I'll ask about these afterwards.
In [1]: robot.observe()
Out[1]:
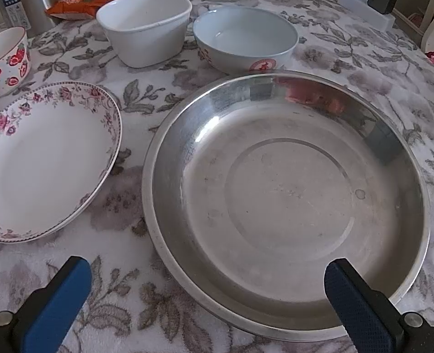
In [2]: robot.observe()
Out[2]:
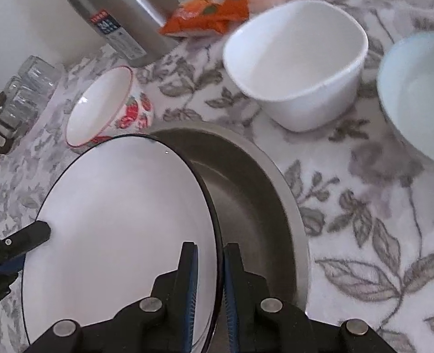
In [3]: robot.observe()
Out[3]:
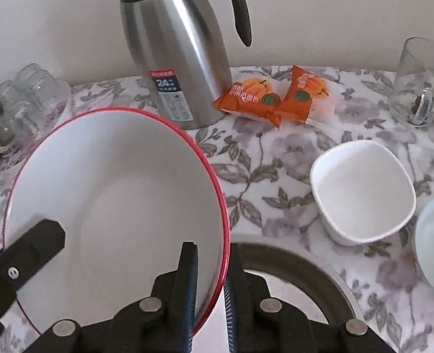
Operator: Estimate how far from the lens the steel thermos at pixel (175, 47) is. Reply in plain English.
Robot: The steel thermos at pixel (175, 47) sits 30.9 cm from the camera.
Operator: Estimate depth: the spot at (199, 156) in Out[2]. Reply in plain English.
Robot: Looking through the camera, the spot at (199, 156) in Out[2] is about 20.1 cm away.
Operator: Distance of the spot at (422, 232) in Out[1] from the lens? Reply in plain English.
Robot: The z-distance from the camera to the spot at (422, 232) in Out[1] is 17.3 cm.
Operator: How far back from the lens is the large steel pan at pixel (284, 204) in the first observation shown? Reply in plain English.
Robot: The camera is separated from the large steel pan at pixel (284, 204) in the first observation shown by 22.1 cm.
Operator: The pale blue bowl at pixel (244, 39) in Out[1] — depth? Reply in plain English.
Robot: The range from the camera to the pale blue bowl at pixel (244, 39) in Out[1] is 31.0 cm.
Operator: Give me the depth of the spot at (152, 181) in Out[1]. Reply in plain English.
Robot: Seen from the camera, the spot at (152, 181) in Out[1] lies at a depth of 19.2 cm.
